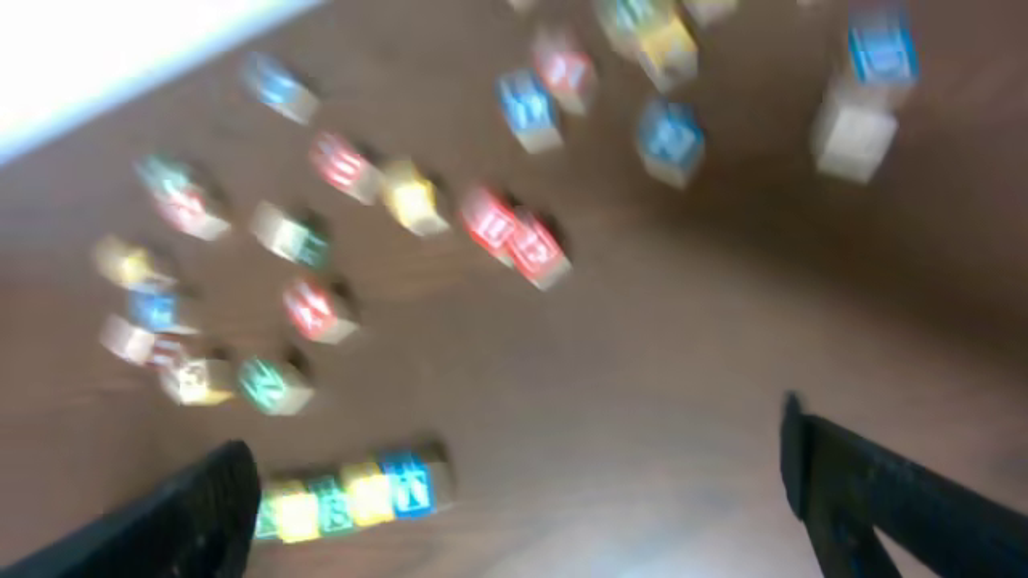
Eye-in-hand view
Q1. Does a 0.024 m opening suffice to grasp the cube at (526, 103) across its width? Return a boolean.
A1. False

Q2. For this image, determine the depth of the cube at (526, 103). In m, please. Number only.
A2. 0.389

